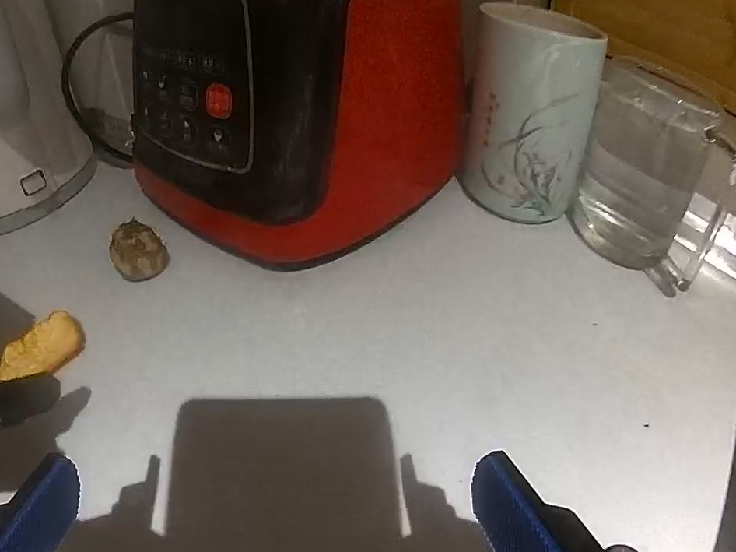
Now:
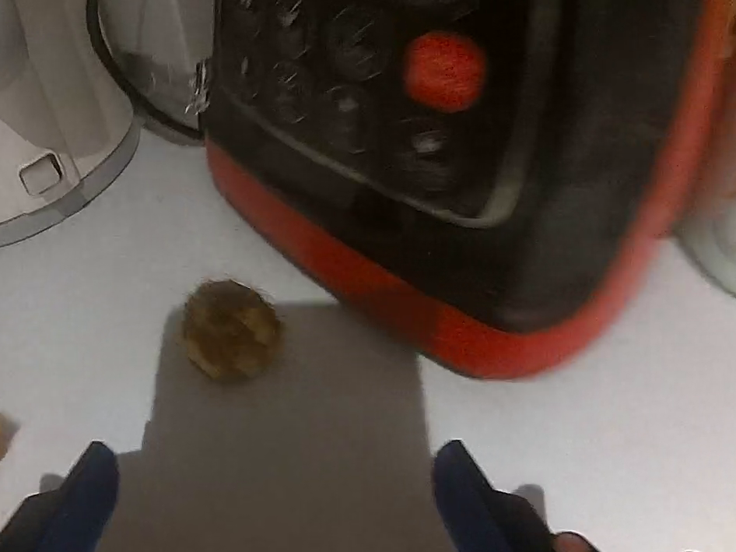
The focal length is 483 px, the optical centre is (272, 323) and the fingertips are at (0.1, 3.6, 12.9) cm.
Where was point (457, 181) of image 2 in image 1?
[232, 152]
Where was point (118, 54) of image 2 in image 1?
[82, 109]
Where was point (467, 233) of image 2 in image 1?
[242, 176]
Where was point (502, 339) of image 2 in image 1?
[273, 230]
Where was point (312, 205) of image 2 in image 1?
[180, 182]
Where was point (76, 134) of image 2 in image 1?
[56, 158]
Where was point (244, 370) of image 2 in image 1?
[143, 269]
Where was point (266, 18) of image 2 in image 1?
[153, 84]
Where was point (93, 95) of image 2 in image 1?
[66, 134]
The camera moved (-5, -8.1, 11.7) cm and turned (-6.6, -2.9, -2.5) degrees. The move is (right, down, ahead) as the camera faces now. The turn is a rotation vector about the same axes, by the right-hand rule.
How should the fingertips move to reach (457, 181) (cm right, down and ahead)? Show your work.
Same point in image 1: (232, 152)
Lens distortion: too large to triangulate
Estimated depth ≈ 11.0 cm
Right of the camera ≈ 4.6 cm
Down from the camera ≈ -3.5 cm
Offset = (right, down, depth) - fingertips = (4.6, -3.5, 11.0) - (0.1, 3.6, 12.9) = (4.5, -7.1, -1.9) cm
Between the fingers? no
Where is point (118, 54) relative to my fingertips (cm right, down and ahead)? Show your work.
Same point in image 1: (82, 109)
Lens distortion: too large to triangulate
Estimated depth ≈ 23.0 cm
Right of the camera ≈ -8.6 cm
Down from the camera ≈ -15.1 cm
Offset = (right, down, depth) - fingertips = (-8.6, -15.1, 23.0) - (0.1, 3.6, 12.9) = (-8.7, -18.7, 10.1) cm
Between the fingers? no
